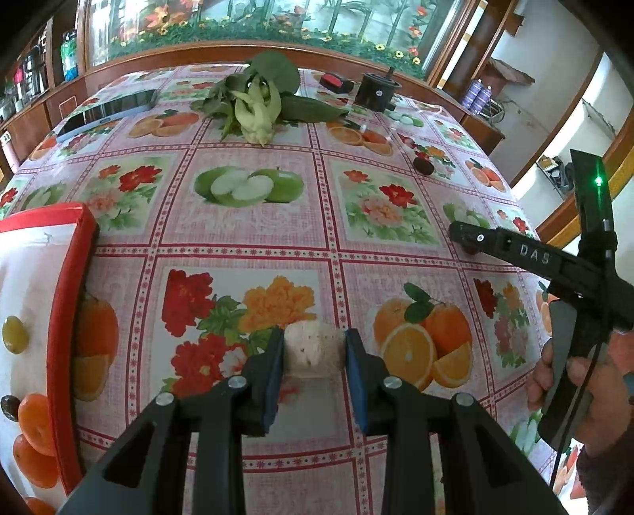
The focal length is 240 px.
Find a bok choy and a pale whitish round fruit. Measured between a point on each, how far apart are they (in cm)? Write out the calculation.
Bok choy: pixel (258, 103), depth ~ 18.6 cm
Pale whitish round fruit: pixel (313, 351), depth ~ 10.3 cm
Gap across the image ~ 20.2 cm
Depth gap = 18.6 - 10.3 = 8.3 cm
Straight-line distance = sqrt(gap across the image**2 + depth gap**2) = sqrt(20.2**2 + 8.3**2) = 21.8 cm
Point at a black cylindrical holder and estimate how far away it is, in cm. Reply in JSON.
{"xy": [377, 93], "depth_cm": 31.3}
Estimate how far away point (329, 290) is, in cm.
15.1
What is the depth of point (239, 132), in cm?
21.4
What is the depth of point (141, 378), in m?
0.097
